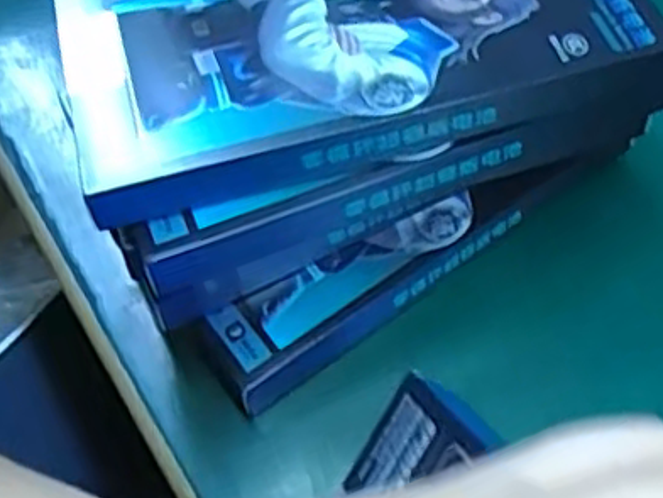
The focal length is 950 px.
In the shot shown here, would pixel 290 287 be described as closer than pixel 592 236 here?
Yes

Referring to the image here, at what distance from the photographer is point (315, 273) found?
301 mm

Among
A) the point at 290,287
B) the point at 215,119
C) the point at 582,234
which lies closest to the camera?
the point at 215,119

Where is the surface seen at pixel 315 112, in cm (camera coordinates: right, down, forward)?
(-0.4, -3.6, 24.5)

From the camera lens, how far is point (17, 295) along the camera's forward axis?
855mm

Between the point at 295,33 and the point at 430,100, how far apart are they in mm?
44

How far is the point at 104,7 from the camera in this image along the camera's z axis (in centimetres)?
27.5

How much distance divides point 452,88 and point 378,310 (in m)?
0.08

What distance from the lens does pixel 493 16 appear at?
0.862ft

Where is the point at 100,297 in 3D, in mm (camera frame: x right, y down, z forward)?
(-76, 15, 322)

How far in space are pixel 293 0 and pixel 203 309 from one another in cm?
9.7

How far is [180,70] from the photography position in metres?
0.26

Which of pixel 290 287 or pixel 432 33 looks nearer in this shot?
pixel 432 33

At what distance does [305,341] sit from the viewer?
0.947 feet

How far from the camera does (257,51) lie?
26.1cm

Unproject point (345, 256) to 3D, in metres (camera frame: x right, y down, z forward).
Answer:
(0.005, 0.002, 0.304)

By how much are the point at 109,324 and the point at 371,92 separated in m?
0.13

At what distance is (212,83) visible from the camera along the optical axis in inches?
9.99

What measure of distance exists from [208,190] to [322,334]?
0.07 m

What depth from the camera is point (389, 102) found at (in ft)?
0.81

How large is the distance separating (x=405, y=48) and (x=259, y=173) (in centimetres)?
5.4

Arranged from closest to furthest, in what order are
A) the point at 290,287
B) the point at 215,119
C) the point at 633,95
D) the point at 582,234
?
the point at 215,119, the point at 633,95, the point at 290,287, the point at 582,234

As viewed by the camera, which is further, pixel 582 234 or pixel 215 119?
pixel 582 234
